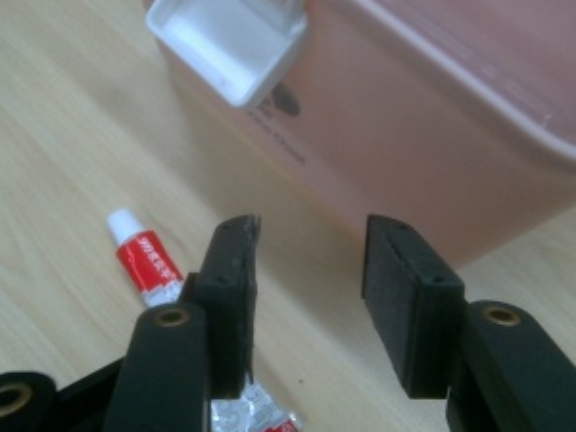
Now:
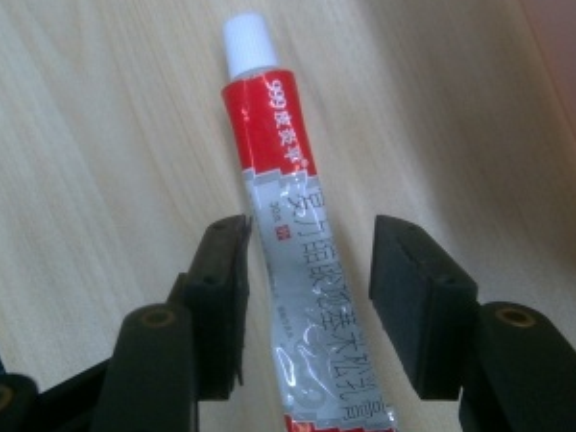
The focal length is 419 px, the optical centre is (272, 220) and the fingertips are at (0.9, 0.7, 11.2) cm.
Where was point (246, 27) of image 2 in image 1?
[120, 216]
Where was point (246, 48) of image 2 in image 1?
[123, 227]
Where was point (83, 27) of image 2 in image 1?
[23, 250]
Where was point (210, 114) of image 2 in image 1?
[115, 272]
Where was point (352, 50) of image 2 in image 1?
[188, 208]
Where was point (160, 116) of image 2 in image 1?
[85, 285]
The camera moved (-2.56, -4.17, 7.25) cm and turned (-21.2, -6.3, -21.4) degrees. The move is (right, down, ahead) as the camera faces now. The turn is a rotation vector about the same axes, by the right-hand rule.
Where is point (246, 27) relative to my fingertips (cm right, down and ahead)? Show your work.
Same point in image 1: (120, 216)
Lens distortion: small
With the camera's turn undone = (120, 216) rotated by (21.2, 6.3, 21.4) degrees = (200, 7)
Shift in x = 200 - 246 = -46 px
Pixels from centre = 200 - 272 = -72 px
Depth = (focal length * move right - pixels from centre * move ahead) / shift = (419 * (-2.56) - (-72) * 7.25) / (-46) = (-1072.64 - (-522)) / (-46) = -550.64 / (-46) = 12.0 cm
Right of the camera = (x - centre x) * depth / focal length = (246 - 272) * 12.0 / 419 = -0.7 cm
Down from the camera = (y - centre y) * depth / focal length = (27 - 220) * 12.0 / 419 = -5.5 cm
From the fingertips = (right, down, depth) - fingertips = (-0.7, -5.5, 12.0) - (0.9, 0.7, 11.2) = (-1.6, -6.2, 0.8) cm
Between the fingers? no
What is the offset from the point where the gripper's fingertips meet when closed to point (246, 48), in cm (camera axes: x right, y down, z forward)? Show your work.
Same point in image 1: (123, 227)
Lens distortion: small
With the camera's turn undone = (123, 227) rotated by (21.2, 6.3, 21.4) degrees = (200, 20)
Shift in x = 200 - 246 = -46 px
Pixels from centre = 200 - 272 = -72 px
Depth = (focal length * move right - pixels from centre * move ahead) / shift = (419 * (-2.56) - (-72) * 7.25) / (-46) = (-1072.64 - (-522)) / (-46) = -550.64 / (-46) = 12.0 cm
Right of the camera = (x - centre x) * depth / focal length = (246 - 272) * 12.0 / 419 = -0.7 cm
Down from the camera = (y - centre y) * depth / focal length = (48 - 220) * 12.0 / 419 = -4.9 cm
From the fingertips = (right, down, depth) - fingertips = (-0.7, -4.9, 12.0) - (0.9, 0.7, 11.2) = (-1.6, -5.6, 0.8) cm
Between the fingers? no
